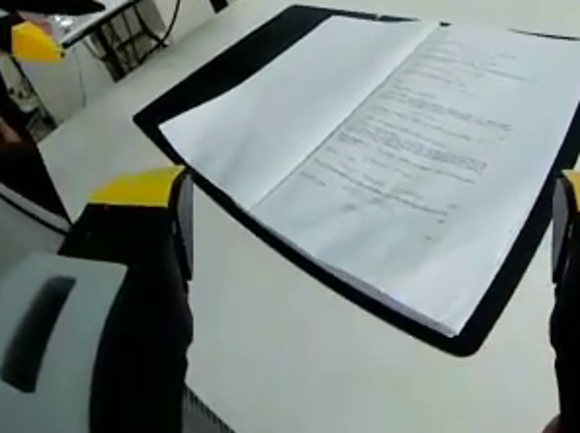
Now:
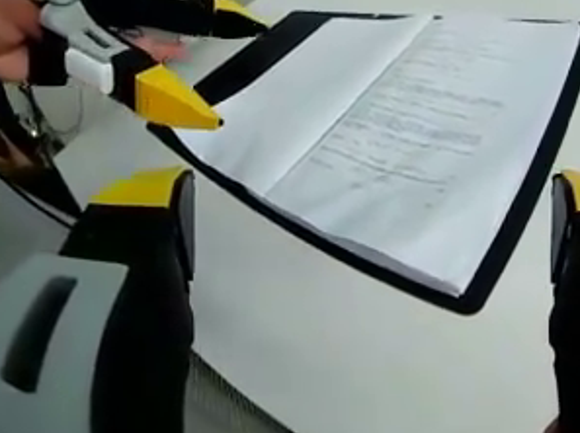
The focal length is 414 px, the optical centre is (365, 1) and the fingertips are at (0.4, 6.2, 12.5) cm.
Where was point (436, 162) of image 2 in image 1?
[437, 188]
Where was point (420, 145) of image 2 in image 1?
[421, 167]
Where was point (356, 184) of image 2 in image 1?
[350, 205]
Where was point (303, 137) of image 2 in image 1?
[295, 148]
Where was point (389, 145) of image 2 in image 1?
[387, 164]
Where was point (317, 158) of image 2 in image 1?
[308, 173]
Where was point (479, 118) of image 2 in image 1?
[485, 141]
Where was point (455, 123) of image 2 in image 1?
[460, 145]
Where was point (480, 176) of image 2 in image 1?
[484, 207]
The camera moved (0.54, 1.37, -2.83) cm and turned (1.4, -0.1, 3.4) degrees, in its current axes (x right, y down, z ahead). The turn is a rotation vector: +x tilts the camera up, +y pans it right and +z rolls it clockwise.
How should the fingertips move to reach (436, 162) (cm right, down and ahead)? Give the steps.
In image 1: (437, 188)
Lens distortion: too large to triangulate
Estimated depth ≈ 29.4 cm
Right of the camera ≈ 5.4 cm
Down from the camera ≈ 12.3 cm
From the fingertips = (right, down, depth) - fingertips = (5.4, 12.3, 29.4) - (0.4, 6.2, 12.5) = (5.0, 6.1, 16.9) cm
Between the fingers? no
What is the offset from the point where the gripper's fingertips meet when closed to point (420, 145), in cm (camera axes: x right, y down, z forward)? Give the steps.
In image 1: (421, 167)
Lens distortion: too large to triangulate
Estimated depth ≈ 32.0 cm
Right of the camera ≈ 4.5 cm
Down from the camera ≈ 11.7 cm
From the fingertips = (right, down, depth) - fingertips = (4.5, 11.7, 32.0) - (0.4, 6.2, 12.5) = (4.1, 5.5, 19.5) cm
Between the fingers? no
